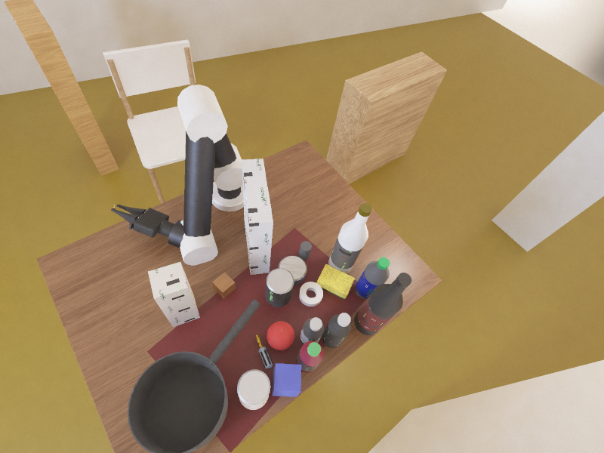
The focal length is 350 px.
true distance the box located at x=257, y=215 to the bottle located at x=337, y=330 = 0.34 m
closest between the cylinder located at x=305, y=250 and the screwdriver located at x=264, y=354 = the screwdriver
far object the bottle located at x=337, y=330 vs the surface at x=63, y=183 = the surface at x=63, y=183
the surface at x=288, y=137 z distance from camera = 2.72 m
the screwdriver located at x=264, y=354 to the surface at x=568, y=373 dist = 0.76 m
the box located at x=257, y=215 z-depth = 0.81 m
